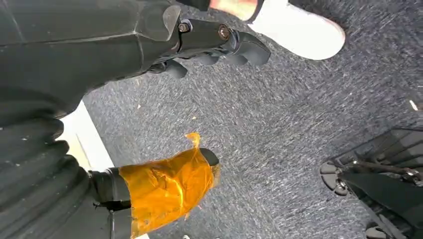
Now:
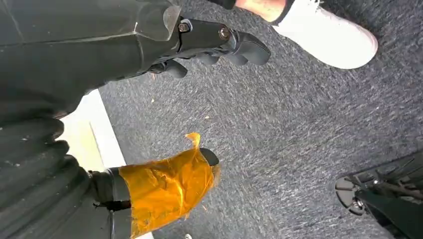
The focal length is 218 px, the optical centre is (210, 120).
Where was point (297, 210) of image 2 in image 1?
[287, 199]
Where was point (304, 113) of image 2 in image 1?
[285, 105]
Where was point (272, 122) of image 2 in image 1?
[257, 116]
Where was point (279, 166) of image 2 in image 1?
[267, 158]
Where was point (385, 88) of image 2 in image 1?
[356, 75]
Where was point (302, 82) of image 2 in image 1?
[280, 76]
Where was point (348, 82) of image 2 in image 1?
[322, 72]
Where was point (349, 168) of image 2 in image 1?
[331, 152]
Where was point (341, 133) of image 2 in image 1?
[321, 120]
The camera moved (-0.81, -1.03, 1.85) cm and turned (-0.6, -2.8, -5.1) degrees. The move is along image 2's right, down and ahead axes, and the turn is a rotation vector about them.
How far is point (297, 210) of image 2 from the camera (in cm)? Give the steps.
In image 1: (287, 199)
Lens distortion: small
Corrected for the turn = (287, 199) rotated by (0.6, 2.8, 5.1) degrees = (291, 205)
Shift in x = 291 - 297 = -6 px, too small to triangulate
Depth by eye ≈ 63.7 cm
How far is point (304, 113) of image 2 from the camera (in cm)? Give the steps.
In image 1: (285, 105)
Lens distortion: small
Corrected for the turn = (285, 105) rotated by (0.6, 2.8, 5.1) degrees = (298, 110)
Shift in x = 298 - 304 = -6 px, too small to triangulate
Depth by eye ≈ 60.3 cm
